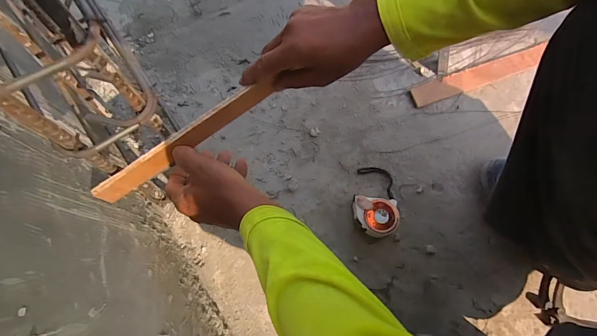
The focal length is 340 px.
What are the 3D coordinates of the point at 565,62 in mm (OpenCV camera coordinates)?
(259, -102, 330)

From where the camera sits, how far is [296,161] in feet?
2.062

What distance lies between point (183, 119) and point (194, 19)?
9.15 inches

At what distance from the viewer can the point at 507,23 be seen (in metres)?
0.321

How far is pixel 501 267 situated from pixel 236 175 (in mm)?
514

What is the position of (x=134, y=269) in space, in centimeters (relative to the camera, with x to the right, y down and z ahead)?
(-16.8, 10.4, 34.9)

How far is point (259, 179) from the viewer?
0.613 m

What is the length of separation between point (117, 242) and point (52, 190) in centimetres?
8.5

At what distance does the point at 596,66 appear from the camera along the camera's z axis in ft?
1.038

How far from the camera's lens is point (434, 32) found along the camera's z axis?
0.337m

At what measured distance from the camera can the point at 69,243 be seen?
0.261 m

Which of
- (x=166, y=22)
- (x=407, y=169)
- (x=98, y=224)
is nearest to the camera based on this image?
(x=98, y=224)

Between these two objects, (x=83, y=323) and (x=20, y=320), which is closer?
(x=20, y=320)

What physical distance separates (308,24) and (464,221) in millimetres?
468

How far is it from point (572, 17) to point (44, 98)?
1.830 feet

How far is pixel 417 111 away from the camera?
66.4cm

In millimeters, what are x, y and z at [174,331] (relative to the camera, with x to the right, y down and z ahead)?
(-125, 165, 344)

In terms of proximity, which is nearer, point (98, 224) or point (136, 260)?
point (98, 224)

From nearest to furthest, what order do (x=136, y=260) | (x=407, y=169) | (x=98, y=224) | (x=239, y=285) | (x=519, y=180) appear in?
(x=98, y=224)
(x=136, y=260)
(x=519, y=180)
(x=239, y=285)
(x=407, y=169)

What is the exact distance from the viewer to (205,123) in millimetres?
381

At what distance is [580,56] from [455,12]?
0.124 m

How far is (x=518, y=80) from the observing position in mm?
695

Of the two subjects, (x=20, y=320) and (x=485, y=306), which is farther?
(x=485, y=306)
